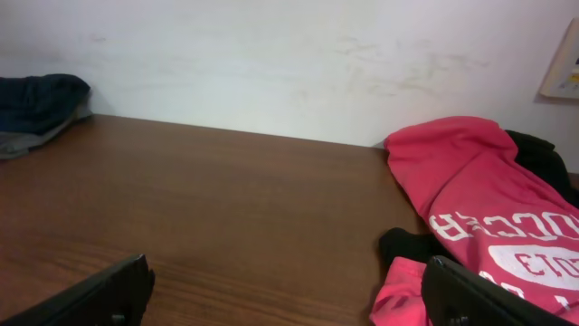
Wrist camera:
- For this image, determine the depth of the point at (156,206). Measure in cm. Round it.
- Approximately 41 centimetres
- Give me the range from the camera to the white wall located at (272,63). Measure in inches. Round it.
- Approximately 23 inches
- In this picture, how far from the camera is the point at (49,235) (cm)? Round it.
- Approximately 35 centimetres
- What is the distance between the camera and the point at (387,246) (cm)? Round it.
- Approximately 34 centimetres
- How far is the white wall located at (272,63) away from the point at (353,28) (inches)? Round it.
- Approximately 6 inches
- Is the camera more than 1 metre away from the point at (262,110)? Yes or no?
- No
